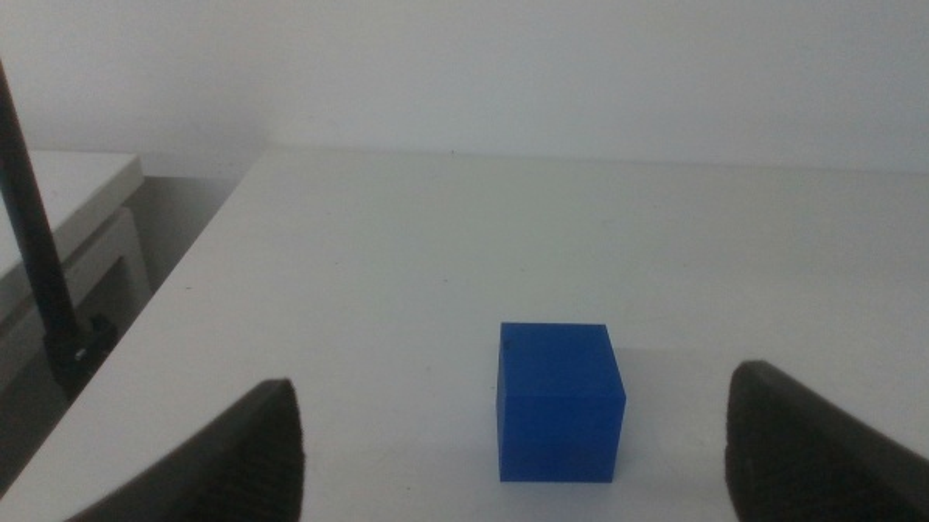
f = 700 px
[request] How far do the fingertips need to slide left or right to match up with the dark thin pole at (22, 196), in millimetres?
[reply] Left: 284 mm.
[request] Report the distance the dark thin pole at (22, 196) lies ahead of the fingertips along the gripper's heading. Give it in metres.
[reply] Roughly 0.302 m.
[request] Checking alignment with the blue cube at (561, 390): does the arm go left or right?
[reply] Right.
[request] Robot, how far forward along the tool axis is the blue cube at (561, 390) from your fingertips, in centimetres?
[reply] Roughly 14.5 cm.
